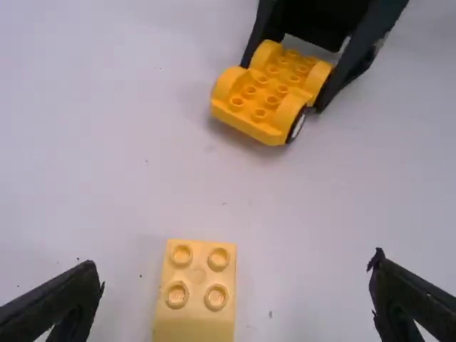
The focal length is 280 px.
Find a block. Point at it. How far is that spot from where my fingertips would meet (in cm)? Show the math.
Where the fingertips would meet: at (235, 274), depth ≈ 9.5 cm
Block: at (194, 330), depth ≈ 10.7 cm
Forward = object depth - fingertip depth = 10.7 - 9.5 = 1.2 cm
Right of the fingertips ≈ -1.6 cm
Down from the fingertips ≈ 2.6 cm
Distance = √(forward² + right² + down²) = √(1.2² + (-1.6)² + 2.6²) = 3.3 cm
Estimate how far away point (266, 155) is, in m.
0.186
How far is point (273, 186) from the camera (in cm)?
17.4
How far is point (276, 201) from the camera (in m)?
0.168
